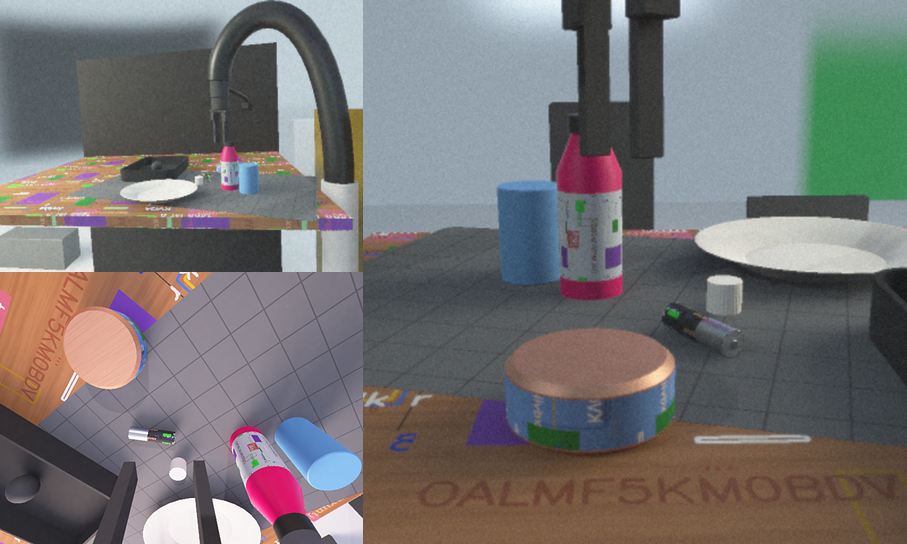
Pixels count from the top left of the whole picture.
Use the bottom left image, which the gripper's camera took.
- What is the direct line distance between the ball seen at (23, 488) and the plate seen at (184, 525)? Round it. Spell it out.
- twenty-eight centimetres
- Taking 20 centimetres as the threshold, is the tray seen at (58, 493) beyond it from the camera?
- yes
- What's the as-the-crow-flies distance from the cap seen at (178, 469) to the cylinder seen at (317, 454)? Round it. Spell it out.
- seventeen centimetres
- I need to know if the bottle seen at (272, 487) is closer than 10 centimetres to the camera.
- no
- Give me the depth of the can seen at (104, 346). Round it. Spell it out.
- eighteen centimetres
